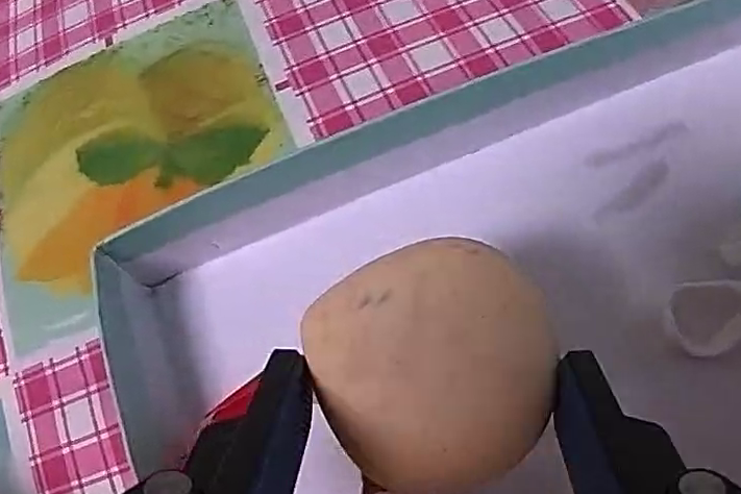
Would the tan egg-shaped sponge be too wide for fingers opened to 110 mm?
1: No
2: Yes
1

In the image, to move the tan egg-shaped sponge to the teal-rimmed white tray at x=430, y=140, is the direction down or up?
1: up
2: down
1

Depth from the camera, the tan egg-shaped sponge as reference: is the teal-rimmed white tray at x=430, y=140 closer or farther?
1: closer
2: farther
2

